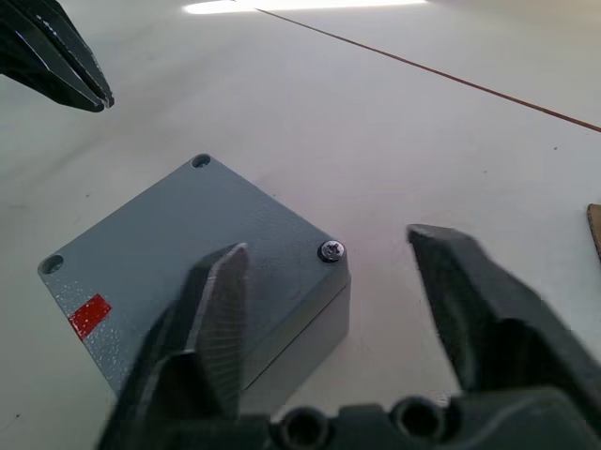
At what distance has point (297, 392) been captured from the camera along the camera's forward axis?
5.10 inches

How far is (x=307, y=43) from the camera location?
0.919ft

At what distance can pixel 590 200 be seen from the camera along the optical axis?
0.169 meters

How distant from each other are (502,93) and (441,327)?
0.635 feet

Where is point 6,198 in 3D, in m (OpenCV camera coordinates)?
(-0.165, -0.014, 0.202)

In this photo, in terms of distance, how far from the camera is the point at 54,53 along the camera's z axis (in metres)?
0.122

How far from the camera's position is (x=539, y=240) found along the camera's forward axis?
0.158 meters

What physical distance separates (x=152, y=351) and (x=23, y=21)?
0.119 metres

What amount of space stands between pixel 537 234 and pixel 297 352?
120 millimetres

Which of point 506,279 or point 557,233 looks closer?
point 506,279

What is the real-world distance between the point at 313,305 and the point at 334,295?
0.043 ft

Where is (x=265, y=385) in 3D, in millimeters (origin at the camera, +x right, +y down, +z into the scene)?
(-10, 49, 108)

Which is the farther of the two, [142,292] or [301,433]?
[142,292]

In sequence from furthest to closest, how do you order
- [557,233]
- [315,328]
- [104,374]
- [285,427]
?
[557,233] > [315,328] > [104,374] > [285,427]

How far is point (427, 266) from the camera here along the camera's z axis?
0.321 feet

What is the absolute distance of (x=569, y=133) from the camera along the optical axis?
7.66 inches

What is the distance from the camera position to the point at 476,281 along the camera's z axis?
68 mm

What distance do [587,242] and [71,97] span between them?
0.709 feet

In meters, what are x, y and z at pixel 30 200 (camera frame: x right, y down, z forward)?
(-0.150, -0.012, 0.200)

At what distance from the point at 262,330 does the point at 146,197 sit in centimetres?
6.5

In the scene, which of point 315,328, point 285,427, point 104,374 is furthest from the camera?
point 315,328

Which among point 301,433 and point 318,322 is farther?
point 318,322

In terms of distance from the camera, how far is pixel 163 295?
9.9 centimetres
